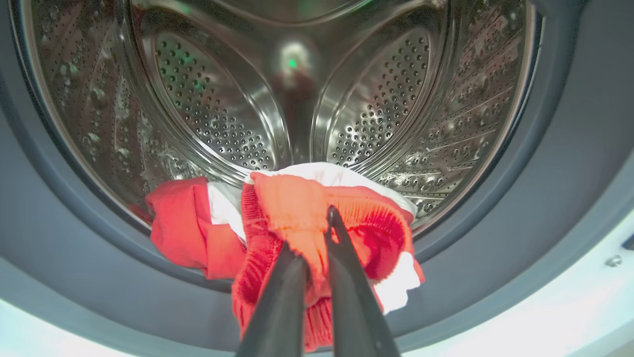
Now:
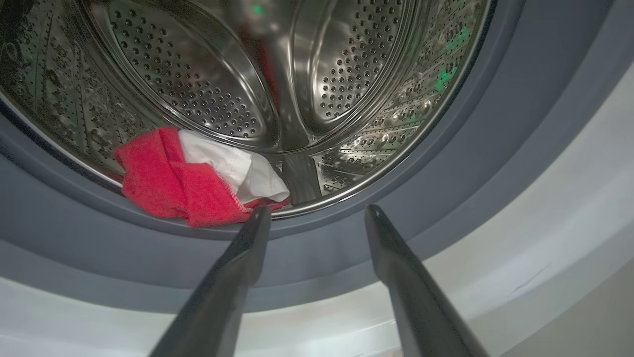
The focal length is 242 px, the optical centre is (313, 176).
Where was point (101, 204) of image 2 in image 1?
[130, 244]
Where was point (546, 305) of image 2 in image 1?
out of view
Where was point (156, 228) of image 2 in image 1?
[174, 274]
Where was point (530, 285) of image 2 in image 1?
out of view
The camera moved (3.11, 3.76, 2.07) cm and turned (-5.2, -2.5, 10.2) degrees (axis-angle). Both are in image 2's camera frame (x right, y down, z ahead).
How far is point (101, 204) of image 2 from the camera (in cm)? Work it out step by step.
Match in image 1: (130, 244)
Lens distortion: small
Without the rotation = (130, 244) rotated by (5.2, 2.5, -10.2) degrees = (162, 248)
Disparity in x = 162 - 101 = 61 px
Pixels from centre = 162 - 313 = -151 px
Depth = (focal length · move right - pixels from centre · move ahead) / disparity = (242 · 3.11 - (-151) · 2.07) / 61 = (752.62 - (-312.57)) / 61 = 1065.19 / 61 = 17.5 cm
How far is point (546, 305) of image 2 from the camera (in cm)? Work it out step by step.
Match in image 1: out of view, so can't triangulate
Estimated depth ≈ 17.3 cm
